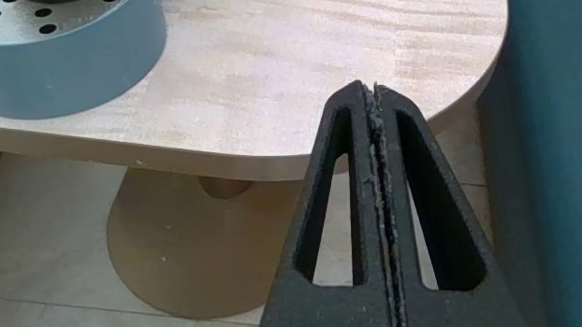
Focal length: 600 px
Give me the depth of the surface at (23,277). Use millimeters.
Approximately 1053 mm.

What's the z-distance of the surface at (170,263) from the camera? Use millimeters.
Approximately 1067 mm.

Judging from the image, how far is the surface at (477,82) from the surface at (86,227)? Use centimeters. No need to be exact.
Approximately 92 cm.

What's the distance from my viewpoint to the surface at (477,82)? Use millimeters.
Approximately 328 mm.

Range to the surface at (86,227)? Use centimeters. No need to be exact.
Approximately 111 cm.

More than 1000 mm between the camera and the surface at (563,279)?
No.

